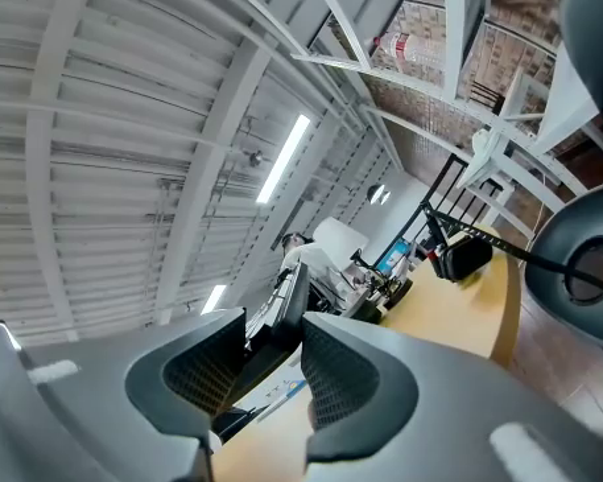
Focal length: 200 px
**Question:** What's the distance to the point at (x=211, y=94) from the camera position? Answer in a sentence.
**Answer:** I'd estimate 1.63 m.

**Question:** the point at (x=176, y=177) further than 5 m from cam
(Y/N)
**Answer:** N

**Question:** Of the point at (x=260, y=260) and the point at (x=140, y=296), which is a longer way from the camera? Tell me briefly.
**Answer:** Farther: the point at (x=260, y=260)

**Question:** Find the distance between the point at (x=194, y=289) and the camera. Answer in a sentence.
**Answer:** The point at (x=194, y=289) sits about 3.76 m away.

**Question:** Estimate the distance between the camera and the point at (x=374, y=180). Answer in a sentence.
**Answer:** The camera is 4.83 m from the point at (x=374, y=180).

**Question:** Depth of the point at (x=317, y=111) from the viewer? Tell me briefly.
**Answer:** Estimated at 2.84 m.

